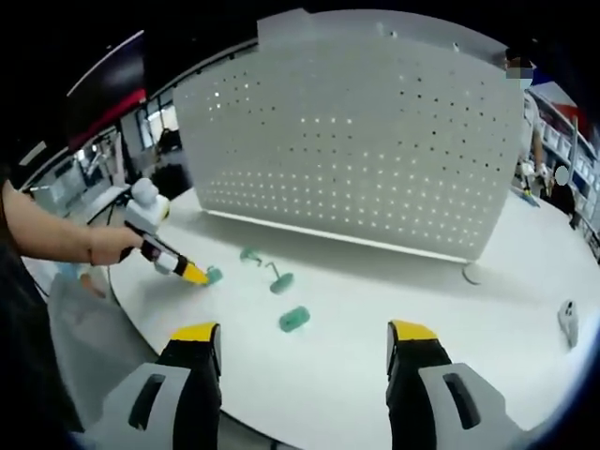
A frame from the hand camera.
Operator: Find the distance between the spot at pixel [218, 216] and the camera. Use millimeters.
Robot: ~513 mm.
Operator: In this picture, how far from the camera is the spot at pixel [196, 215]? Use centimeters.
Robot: ~53.4 cm.
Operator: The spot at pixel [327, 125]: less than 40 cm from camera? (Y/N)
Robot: Y.
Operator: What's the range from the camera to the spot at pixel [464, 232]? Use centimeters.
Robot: ~27.6 cm.
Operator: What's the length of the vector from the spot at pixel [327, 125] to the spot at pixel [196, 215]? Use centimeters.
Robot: ~45.7 cm.
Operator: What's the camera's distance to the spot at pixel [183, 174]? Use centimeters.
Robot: ~227.0 cm.
